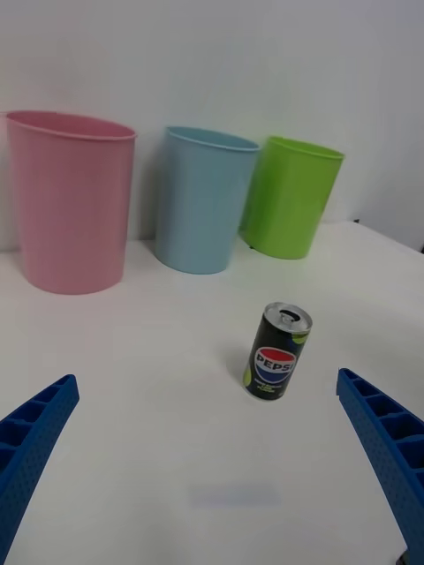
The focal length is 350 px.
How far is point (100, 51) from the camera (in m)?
0.51
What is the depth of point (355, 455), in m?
0.35
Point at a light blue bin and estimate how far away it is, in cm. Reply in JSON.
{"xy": [203, 192], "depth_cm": 55.3}
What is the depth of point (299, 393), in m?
0.42
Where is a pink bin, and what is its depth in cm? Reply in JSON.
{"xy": [71, 191], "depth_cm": 43.1}
